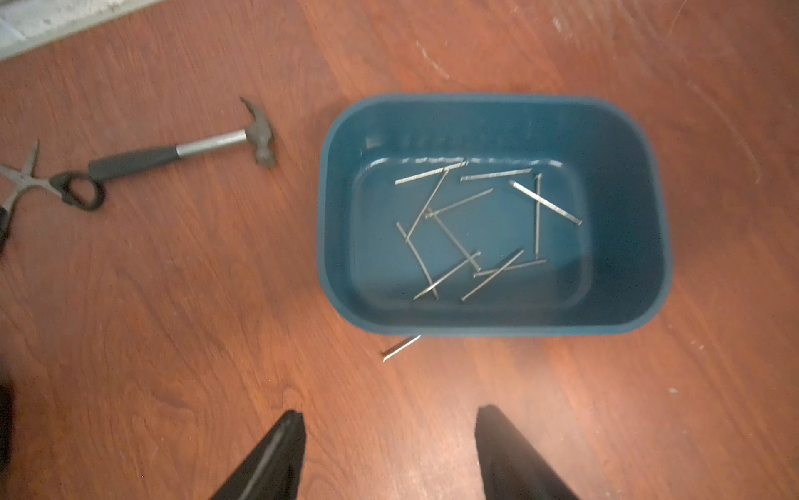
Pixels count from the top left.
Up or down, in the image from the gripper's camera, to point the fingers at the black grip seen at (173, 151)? up
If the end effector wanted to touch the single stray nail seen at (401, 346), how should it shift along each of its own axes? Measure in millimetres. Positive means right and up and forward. (6, -91, 122)
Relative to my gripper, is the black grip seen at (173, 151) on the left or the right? left
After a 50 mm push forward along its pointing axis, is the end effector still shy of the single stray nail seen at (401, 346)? yes
